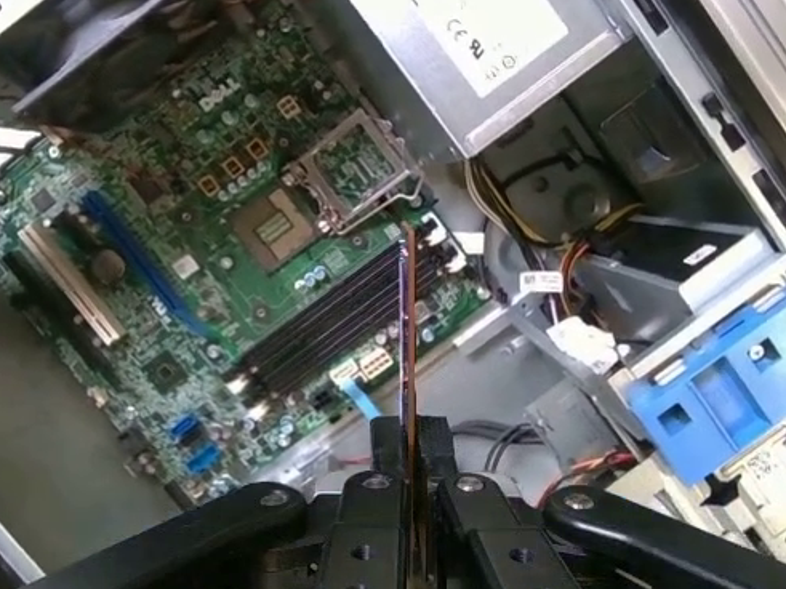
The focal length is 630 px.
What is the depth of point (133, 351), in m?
0.394
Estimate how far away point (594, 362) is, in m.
0.276
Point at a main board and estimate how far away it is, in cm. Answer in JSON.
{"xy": [199, 252], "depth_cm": 39.0}
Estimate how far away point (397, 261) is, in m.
0.387
